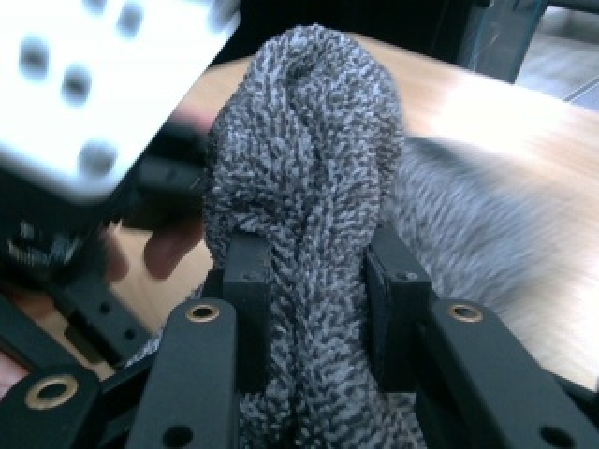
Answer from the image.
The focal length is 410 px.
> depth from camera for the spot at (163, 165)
About 13.5 centimeters
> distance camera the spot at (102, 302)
About 10.8 centimeters
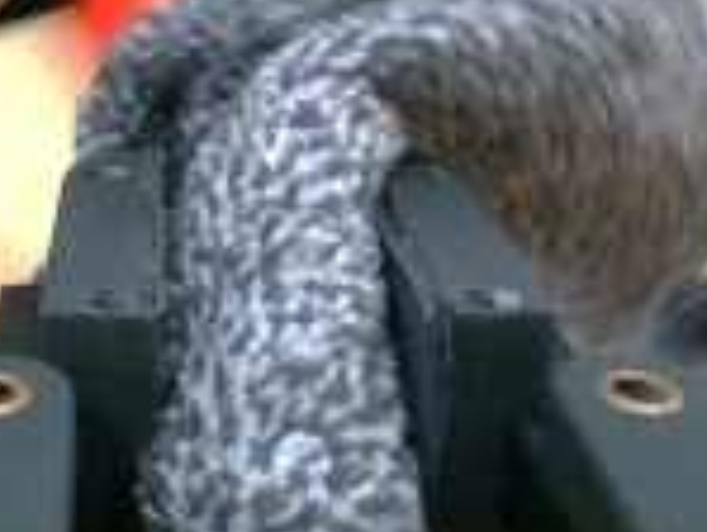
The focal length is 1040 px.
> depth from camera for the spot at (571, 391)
About 7.8 centimeters
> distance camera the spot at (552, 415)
About 7.9 centimeters
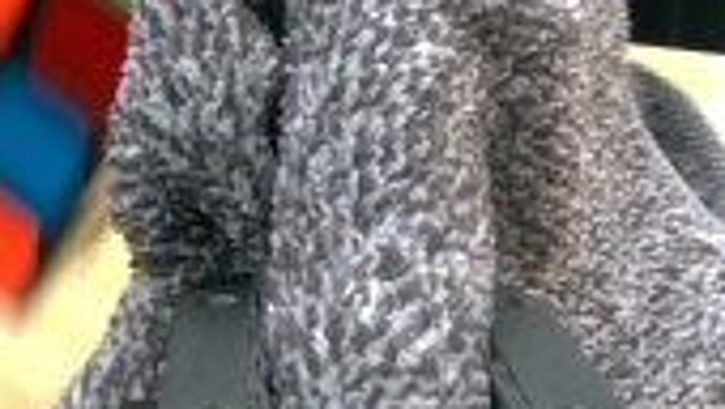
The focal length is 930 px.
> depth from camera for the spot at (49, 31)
About 11.1 centimeters
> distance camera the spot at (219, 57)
About 9.0 centimeters
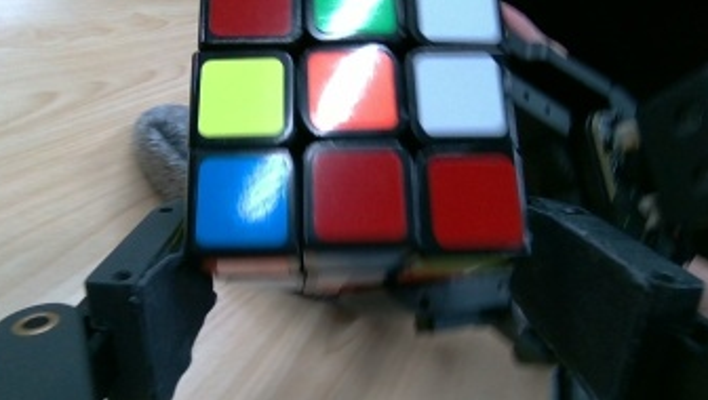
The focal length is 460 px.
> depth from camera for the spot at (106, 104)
About 28.1 centimeters
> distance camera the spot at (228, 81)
About 7.8 centimeters
